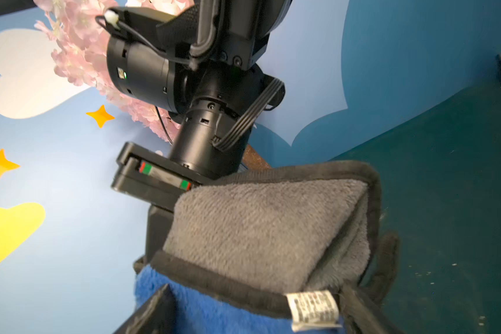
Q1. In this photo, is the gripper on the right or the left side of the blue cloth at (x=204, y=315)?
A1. Right

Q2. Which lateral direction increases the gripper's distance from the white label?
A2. Left

